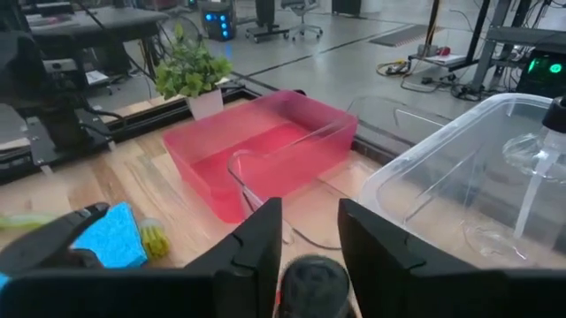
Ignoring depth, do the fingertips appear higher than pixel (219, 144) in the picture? no
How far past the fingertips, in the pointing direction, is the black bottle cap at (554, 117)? 12.6cm
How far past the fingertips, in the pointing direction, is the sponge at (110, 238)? 16.2cm
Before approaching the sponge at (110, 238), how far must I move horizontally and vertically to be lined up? left 19.4cm, down 12.9cm
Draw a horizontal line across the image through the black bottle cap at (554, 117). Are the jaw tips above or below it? below
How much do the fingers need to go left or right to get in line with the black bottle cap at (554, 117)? right 20.4cm
